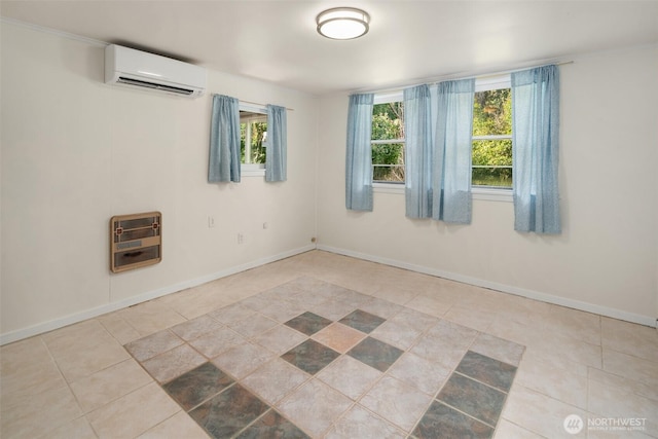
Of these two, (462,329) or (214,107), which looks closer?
(462,329)

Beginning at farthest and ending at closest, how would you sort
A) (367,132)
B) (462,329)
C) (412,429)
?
(367,132), (462,329), (412,429)

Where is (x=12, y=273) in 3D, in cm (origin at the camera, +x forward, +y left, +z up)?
(258, 243, -42)

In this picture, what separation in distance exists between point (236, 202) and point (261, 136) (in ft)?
3.20

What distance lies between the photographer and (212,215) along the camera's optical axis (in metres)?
3.96

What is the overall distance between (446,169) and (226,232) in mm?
2773

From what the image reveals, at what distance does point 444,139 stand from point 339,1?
7.42ft

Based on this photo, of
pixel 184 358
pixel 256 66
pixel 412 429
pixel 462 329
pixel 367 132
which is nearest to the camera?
pixel 412 429

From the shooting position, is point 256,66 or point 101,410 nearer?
point 101,410

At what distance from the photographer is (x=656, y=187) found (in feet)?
9.48

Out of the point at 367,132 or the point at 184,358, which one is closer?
the point at 184,358

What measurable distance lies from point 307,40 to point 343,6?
697 millimetres

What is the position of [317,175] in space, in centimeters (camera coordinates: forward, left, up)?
(541, 19, 71)

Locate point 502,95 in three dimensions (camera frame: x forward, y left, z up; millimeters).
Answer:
(3795, -1956, 1405)

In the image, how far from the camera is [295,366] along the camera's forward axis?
7.61 feet

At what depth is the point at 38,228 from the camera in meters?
2.69

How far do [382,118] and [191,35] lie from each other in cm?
275

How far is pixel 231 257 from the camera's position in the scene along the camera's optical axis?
424 cm

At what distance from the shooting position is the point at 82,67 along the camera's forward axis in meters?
2.83

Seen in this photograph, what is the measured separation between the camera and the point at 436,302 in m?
3.46

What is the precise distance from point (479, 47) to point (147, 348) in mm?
3701

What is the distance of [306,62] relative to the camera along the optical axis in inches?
138

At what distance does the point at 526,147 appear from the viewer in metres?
3.45
